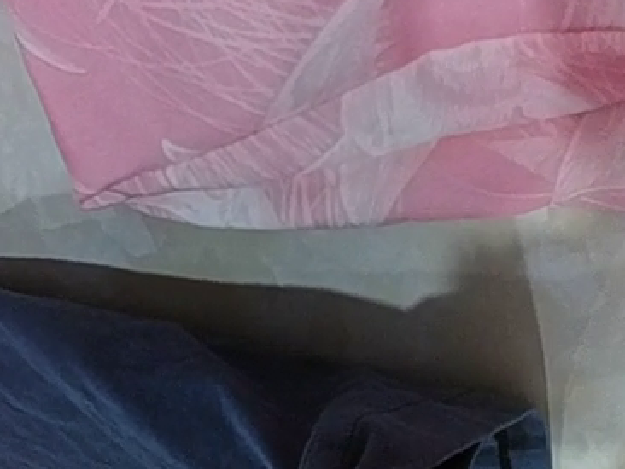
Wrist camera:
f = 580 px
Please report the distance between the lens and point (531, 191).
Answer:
about 4.6 in
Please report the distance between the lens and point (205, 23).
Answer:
about 4.5 in
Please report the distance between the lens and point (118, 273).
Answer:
about 7.2 in
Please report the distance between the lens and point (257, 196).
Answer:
about 5.3 in
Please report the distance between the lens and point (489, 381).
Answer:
about 6.3 in
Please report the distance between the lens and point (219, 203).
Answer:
about 5.4 in
